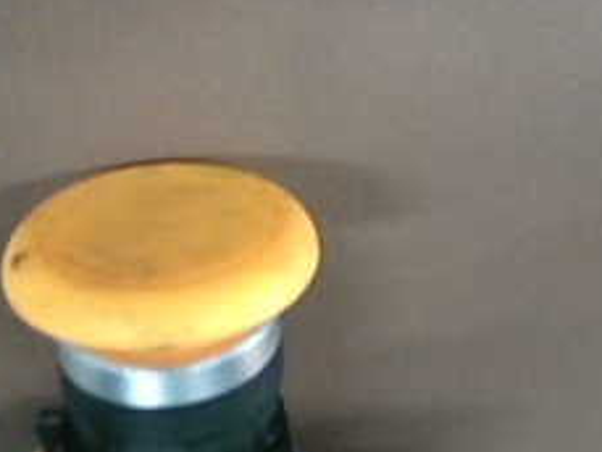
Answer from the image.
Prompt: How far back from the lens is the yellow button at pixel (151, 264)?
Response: Roughly 12.2 cm

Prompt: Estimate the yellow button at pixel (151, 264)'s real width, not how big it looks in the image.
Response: Roughly 3.8 cm

